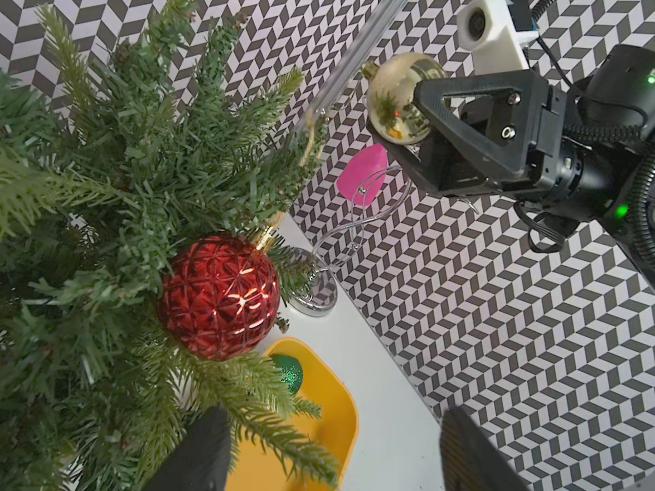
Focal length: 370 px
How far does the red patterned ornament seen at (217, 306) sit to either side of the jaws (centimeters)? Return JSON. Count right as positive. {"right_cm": -3.9}
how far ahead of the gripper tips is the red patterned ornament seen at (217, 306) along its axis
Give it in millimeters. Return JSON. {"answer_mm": 57}
